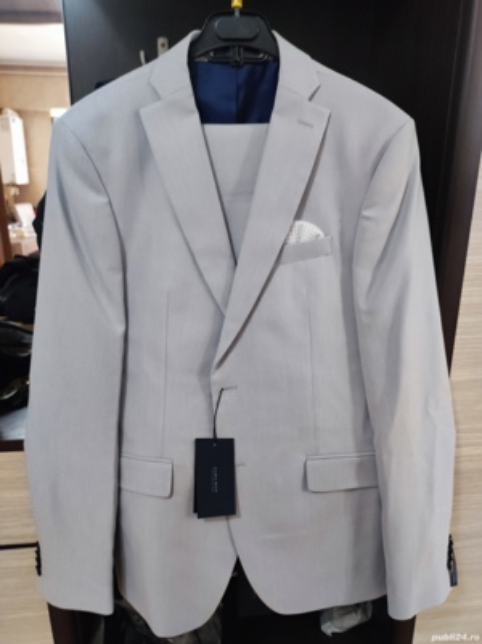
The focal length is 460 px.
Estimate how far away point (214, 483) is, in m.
0.602
